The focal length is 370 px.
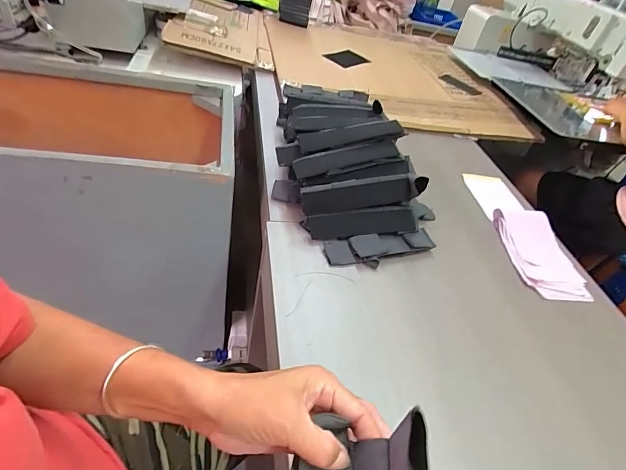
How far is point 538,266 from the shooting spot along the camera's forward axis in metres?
0.658

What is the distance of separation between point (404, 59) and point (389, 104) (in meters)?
0.536

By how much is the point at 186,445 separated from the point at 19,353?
0.827ft

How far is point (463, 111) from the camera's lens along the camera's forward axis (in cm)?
108.4

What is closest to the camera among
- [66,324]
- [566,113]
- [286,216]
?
[66,324]

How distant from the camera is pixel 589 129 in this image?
119.9 centimetres

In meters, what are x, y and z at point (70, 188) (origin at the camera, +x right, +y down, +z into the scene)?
(-0.428, -0.083, 0.658)

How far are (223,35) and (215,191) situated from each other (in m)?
0.716

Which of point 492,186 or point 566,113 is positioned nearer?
point 492,186

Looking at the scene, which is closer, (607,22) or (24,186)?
(24,186)

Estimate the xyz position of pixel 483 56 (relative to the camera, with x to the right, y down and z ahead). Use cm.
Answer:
(69.1, -72.2, 147.0)

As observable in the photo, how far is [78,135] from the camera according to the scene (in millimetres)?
1001

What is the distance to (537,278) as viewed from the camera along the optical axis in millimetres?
638

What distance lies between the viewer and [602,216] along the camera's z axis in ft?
3.558

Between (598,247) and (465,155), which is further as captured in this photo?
(598,247)

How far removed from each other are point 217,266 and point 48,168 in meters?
0.335

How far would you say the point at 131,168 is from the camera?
0.658 m

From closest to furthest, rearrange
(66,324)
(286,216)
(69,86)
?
(66,324)
(286,216)
(69,86)

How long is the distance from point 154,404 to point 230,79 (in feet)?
3.380

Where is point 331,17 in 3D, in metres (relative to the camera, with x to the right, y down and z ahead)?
(0.081, -0.960, 1.620)

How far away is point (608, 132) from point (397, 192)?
3.314ft

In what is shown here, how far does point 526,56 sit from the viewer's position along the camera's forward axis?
139.4cm

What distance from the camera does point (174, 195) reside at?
0.689 meters
